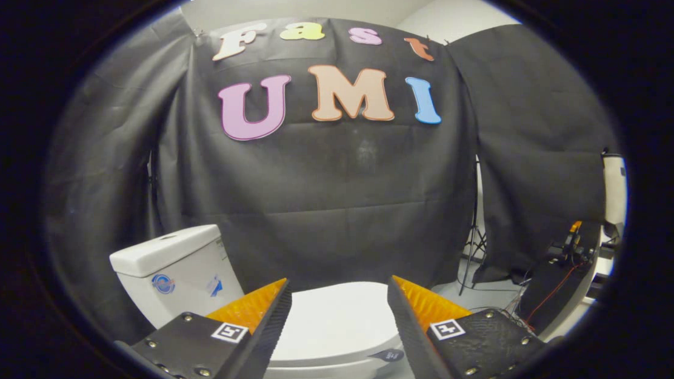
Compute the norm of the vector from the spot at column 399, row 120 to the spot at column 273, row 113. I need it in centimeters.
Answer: 52.1 centimeters
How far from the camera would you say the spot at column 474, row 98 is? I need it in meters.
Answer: 0.843 meters
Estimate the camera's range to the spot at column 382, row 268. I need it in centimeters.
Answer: 77.6 centimeters
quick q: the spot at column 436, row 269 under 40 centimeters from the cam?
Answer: nope
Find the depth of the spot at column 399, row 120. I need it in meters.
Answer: 0.789 meters
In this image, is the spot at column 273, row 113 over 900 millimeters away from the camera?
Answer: nope
